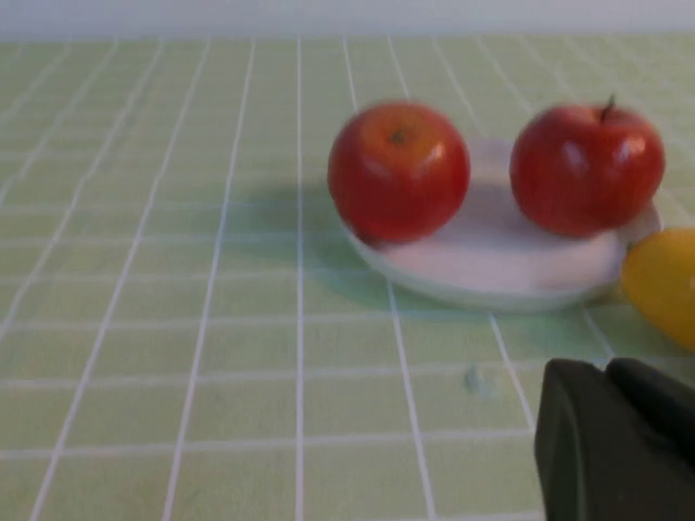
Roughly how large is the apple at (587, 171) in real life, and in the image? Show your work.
Actual size ≈ 7.1 cm
Edge pixels: (577, 105), (597, 232)
Size in pixels = √((597 - 577)² + (232 - 105)²) = 129 px
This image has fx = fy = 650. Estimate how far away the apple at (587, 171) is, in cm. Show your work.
Depth = focal length × actual size / size in pixels = 650 × 7.1 / 129 = 35.8 cm
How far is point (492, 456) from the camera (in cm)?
26.1
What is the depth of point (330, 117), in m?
0.539
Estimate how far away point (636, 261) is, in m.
0.303
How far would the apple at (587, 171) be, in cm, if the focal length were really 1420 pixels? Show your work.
Depth = focal length × actual size / size in pixels = 1420 × 7.1 / 129 = 78.2 cm
